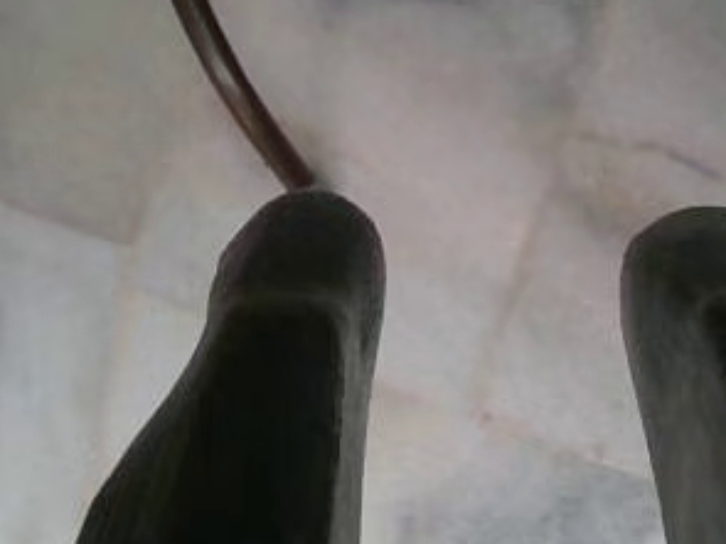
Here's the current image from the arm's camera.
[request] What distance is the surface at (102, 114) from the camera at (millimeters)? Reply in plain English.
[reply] From the lens, the surface at (102, 114) is about 729 mm away.
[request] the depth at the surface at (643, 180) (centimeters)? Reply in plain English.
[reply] The range from the camera to the surface at (643, 180) is 62.2 cm.
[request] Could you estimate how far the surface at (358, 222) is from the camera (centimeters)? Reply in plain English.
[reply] The depth of the surface at (358, 222) is 10.5 cm.
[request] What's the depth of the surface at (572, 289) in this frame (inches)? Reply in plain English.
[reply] Looking through the camera, the surface at (572, 289) is about 25.1 in away.
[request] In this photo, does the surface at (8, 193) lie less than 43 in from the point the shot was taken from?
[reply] yes
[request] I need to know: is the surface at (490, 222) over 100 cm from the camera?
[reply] no
